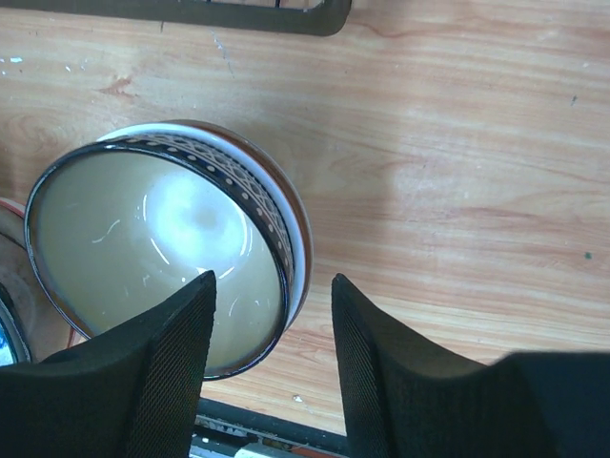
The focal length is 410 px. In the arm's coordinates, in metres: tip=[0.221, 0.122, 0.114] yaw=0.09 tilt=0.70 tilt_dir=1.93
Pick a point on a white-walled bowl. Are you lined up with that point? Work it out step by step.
White-walled bowl: at (300, 239)
Going straight down, the gripper lands at: (277, 274)
Offset right in the image ~ 0.005 m
Offset up in the image ~ 0.010 m
Image right, in the arm's axes = (cos(yaw), sin(yaw)) = (cos(0.09), sin(0.09)) = (0.996, 0.090)
Image up, in the arm's axes = (-sin(yaw), cos(yaw)) = (-0.090, 0.996)
Move = offset right * image right + offset up * image up = 0.005 * (0.996, 0.090) + 0.010 * (-0.090, 0.996) = (0.004, 0.010) m
Goal = tip + move = (0.221, 0.122) + (0.004, 0.010) = (0.225, 0.132) m
Length of the move = sqrt(0.004**2 + 0.010**2) = 0.011 m
Lined up (within 0.02 m)? 0.011 < 0.02, so yes
